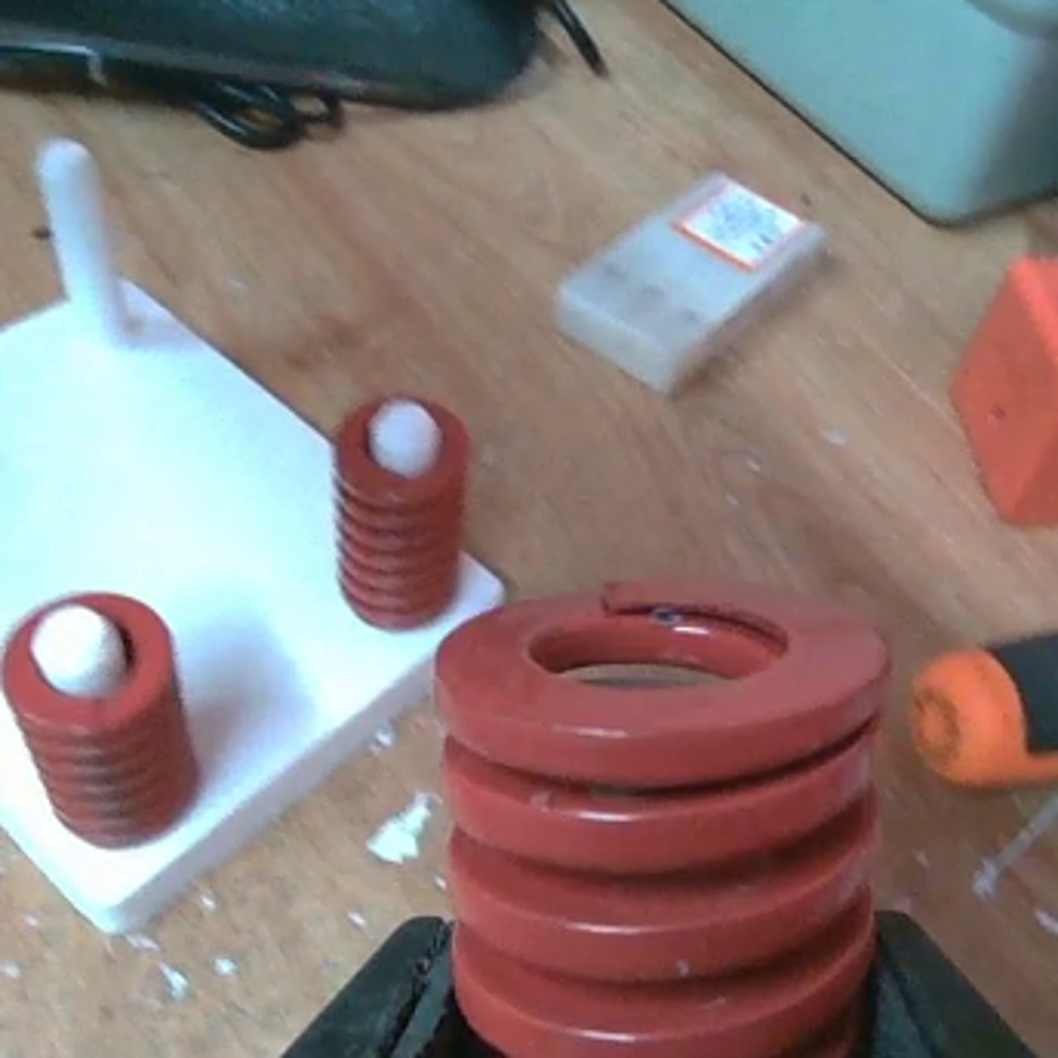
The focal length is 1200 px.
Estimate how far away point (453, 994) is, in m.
0.081
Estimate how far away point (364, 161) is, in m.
0.433
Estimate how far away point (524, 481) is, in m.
0.350
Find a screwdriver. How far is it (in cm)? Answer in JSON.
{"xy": [1056, 705], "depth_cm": 28.8}
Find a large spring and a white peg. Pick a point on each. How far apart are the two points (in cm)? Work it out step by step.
Large spring: pixel (659, 859), depth ≈ 6.7 cm
White peg: pixel (81, 644), depth ≈ 21.1 cm
Difference in the image plane ≈ 10.2 cm
Depth difference = 21.1 - 6.7 = 14.4 cm
Total distance = √(difference in the image plane² + depth difference²) = √(10.2² + 14.4²) = 17.6 cm
